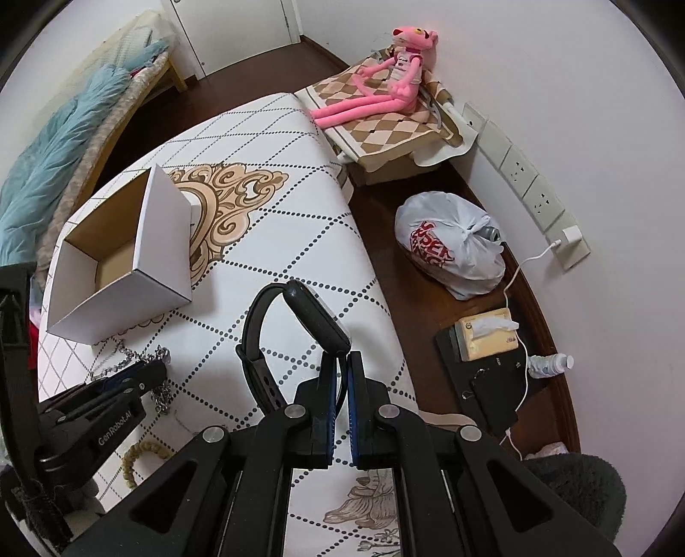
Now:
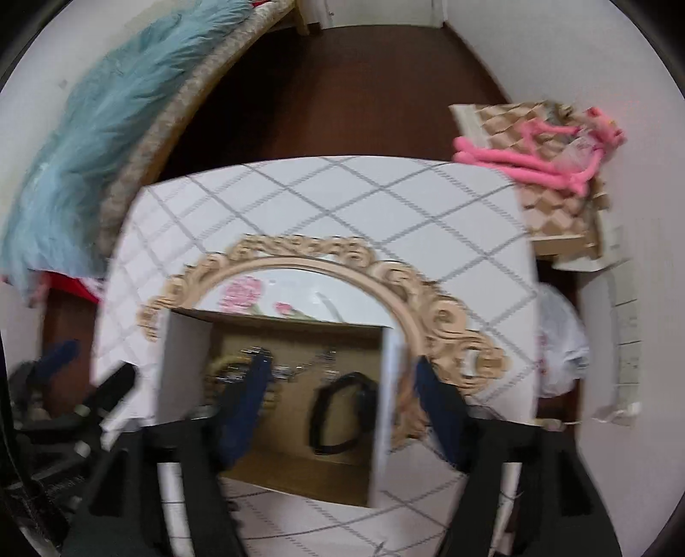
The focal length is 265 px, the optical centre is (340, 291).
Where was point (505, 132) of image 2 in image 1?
[341, 91]
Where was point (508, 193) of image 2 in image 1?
[286, 98]
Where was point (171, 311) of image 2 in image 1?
[66, 240]
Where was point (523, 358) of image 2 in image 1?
[300, 167]
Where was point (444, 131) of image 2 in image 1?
hidden
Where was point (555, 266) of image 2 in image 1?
[419, 164]
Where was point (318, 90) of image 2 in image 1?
hidden
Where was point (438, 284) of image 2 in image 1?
[225, 161]
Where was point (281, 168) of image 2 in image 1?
[139, 162]
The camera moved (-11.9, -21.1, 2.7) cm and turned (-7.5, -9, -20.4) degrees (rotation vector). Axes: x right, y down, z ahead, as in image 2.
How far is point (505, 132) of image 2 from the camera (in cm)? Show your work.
Match in image 1: (341, 91)
Lens distortion: too large to triangulate
Depth by eye ≈ 50.3 cm
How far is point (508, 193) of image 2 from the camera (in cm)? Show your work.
Match in image 1: (286, 98)
Lens distortion: too large to triangulate
Depth by eye ≈ 23.8 cm
